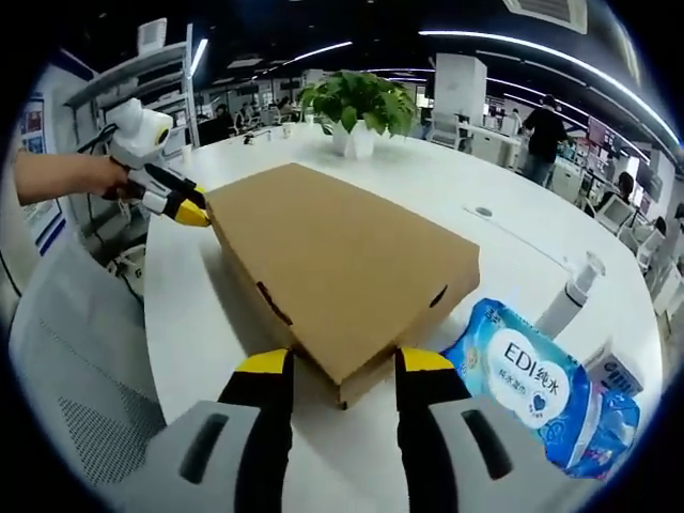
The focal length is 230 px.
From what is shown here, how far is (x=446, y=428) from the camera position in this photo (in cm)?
4.5

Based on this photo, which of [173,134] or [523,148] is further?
[523,148]

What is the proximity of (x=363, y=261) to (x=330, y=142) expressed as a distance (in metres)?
0.890

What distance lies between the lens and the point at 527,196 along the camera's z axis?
0.514 meters

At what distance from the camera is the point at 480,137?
2.276m

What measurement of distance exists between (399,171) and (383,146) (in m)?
0.326

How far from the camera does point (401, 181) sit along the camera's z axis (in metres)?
0.517

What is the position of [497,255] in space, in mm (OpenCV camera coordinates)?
(242, 5, 293)

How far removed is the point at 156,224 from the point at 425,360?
56.5 centimetres

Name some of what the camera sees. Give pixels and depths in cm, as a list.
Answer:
- box [342, 267]: 14.0 cm
- plant [358, 106]: 54.0 cm

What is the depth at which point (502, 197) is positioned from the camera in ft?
1.571

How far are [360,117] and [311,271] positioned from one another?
592 mm

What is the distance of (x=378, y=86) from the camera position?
1.700 feet

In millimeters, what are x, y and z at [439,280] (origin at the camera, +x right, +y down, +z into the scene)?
(60, 17, 131)

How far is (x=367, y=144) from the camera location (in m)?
0.671

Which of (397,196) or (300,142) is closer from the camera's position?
(397,196)

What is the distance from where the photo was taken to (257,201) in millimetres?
219

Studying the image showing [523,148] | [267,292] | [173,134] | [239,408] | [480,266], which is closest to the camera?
[239,408]
